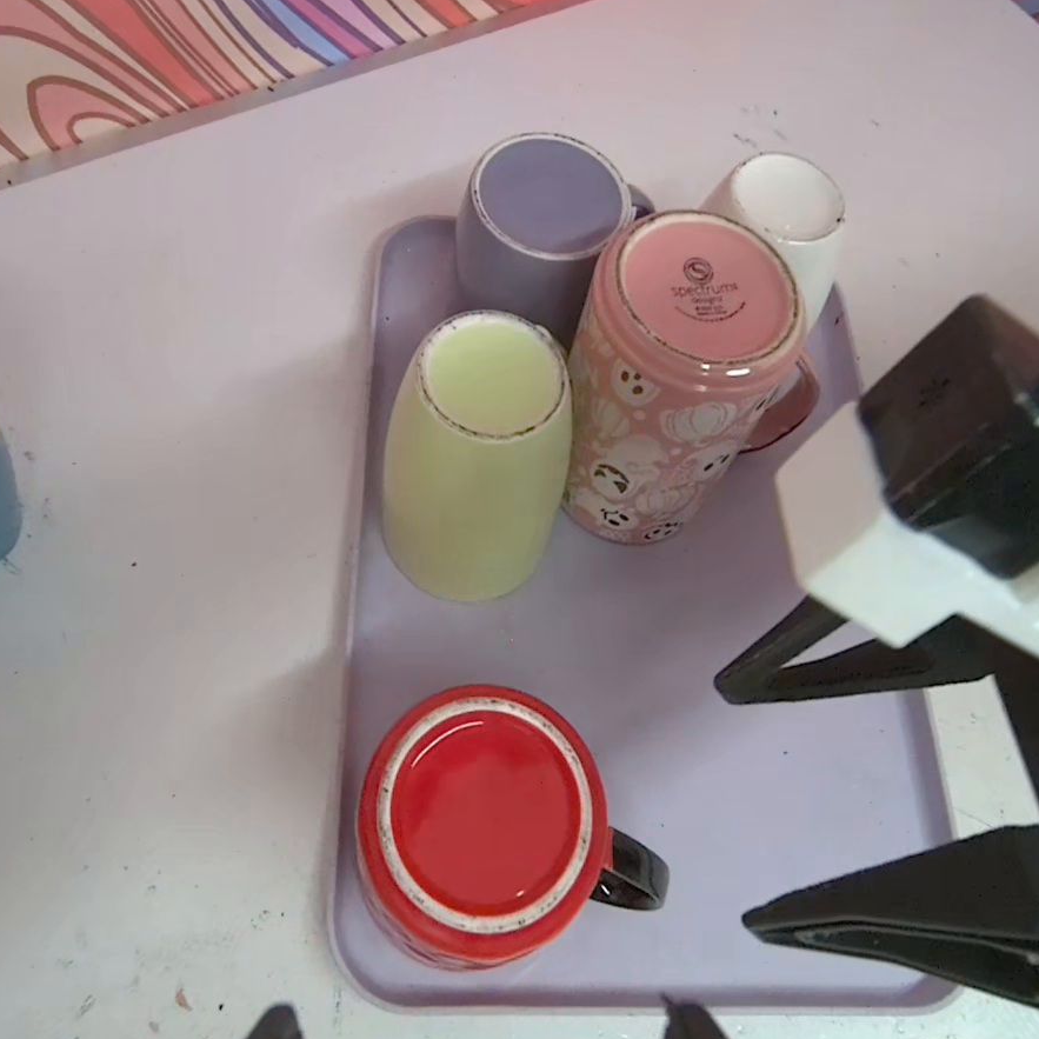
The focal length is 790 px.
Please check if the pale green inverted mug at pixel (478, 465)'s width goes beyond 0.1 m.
no

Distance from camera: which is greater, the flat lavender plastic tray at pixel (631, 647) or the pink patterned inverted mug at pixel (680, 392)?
flat lavender plastic tray

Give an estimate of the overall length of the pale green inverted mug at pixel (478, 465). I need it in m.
0.119

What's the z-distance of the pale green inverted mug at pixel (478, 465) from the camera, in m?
0.291

